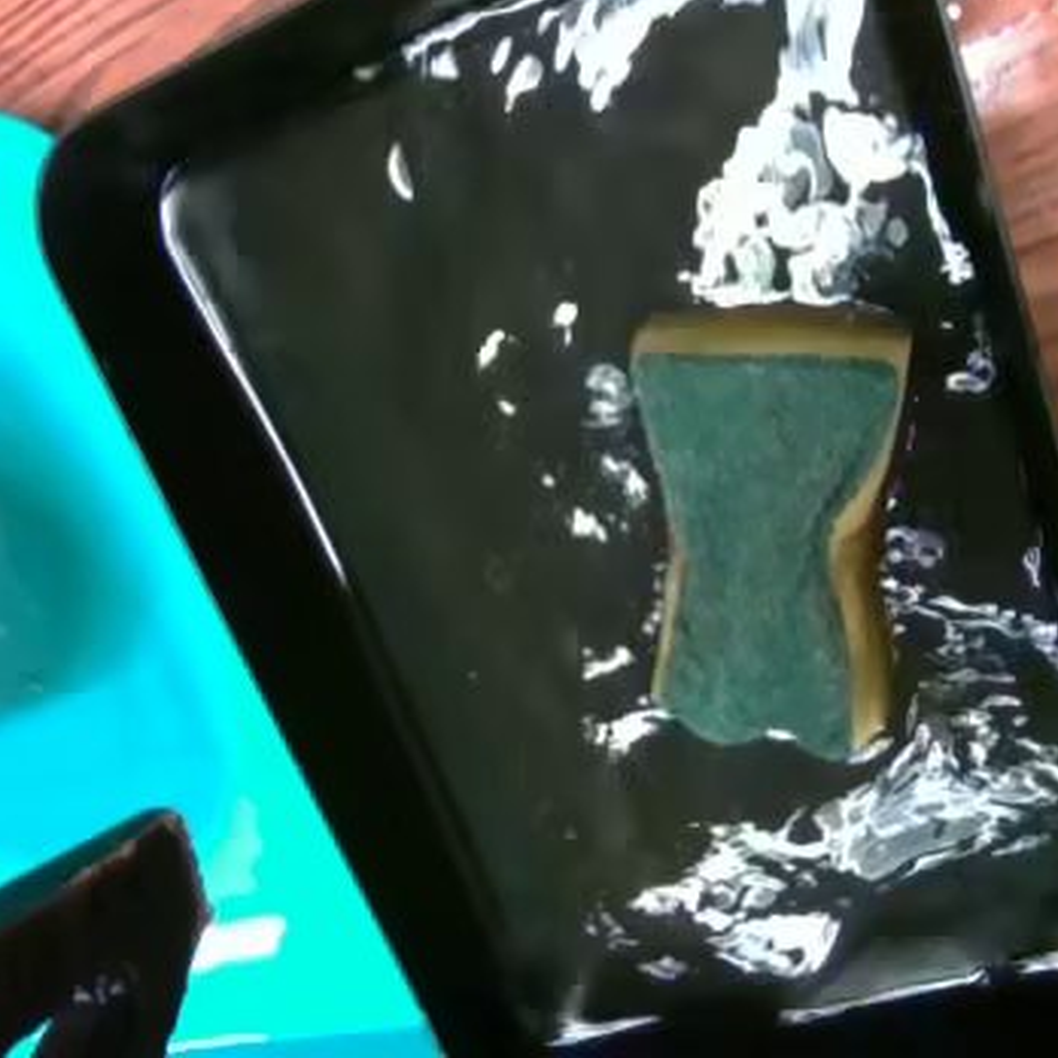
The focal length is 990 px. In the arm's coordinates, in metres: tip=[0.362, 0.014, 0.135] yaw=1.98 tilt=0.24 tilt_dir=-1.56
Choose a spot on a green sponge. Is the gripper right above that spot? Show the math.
Green sponge: at (767, 384)
Going straight down, the gripper lands at: (792, 502)
Gap right in the image: about -0.006 m
Gap up in the image: about 0.023 m
Image right, in the arm's axes = (cos(yaw), sin(yaw)) = (cos(1.98), sin(1.98)) = (-0.398, 0.917)
Image up, in the arm's axes = (-sin(yaw), cos(yaw)) = (-0.917, -0.398)
Move = gap right * image right + gap up * image up = -0.006 * (-0.398, 0.917) + 0.023 * (-0.917, -0.398) = (-0.019, -0.015) m
Goal = tip + move = (0.362, 0.014) + (-0.019, -0.015) = (0.343, -0.001) m
Distance to move = sqrt((-0.019)^2 + (-0.015)^2) = 0.024 m
Lined up (within 0.02 m)? 0.024 >= 0.02, so no
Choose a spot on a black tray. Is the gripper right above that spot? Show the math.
Black tray: at (253, 232)
Going straight down, the gripper lands at: (792, 502)
Gap right in the image: about -0.134 m
Gap up in the image: about 0.048 m
Image right, in the arm's axes = (cos(yaw), sin(yaw)) = (cos(1.98), sin(1.98)) = (-0.398, 0.917)
Image up, in the arm's axes = (-sin(yaw), cos(yaw)) = (-0.917, -0.398)
Move = gap right * image right + gap up * image up = -0.134 * (-0.398, 0.917) + 0.048 * (-0.917, -0.398) = (0.009, -0.142) m
Goal = tip + move = (0.362, 0.014) + (0.009, -0.142) = (0.371, -0.128) m
Distance to move = sqrt(0.009^2 + (-0.142)^2) = 0.142 m
Lined up (within 0.02 m)? 0.142 >= 0.02, so no
